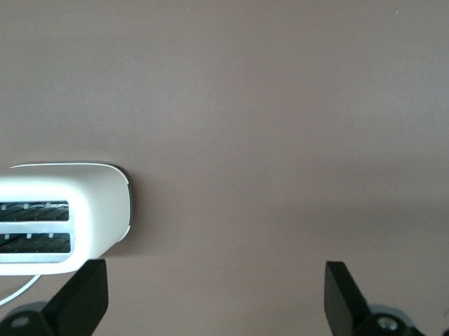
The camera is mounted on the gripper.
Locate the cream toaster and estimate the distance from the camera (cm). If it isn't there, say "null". (25, 221), 49.6cm
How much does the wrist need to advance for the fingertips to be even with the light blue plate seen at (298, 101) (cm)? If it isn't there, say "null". null
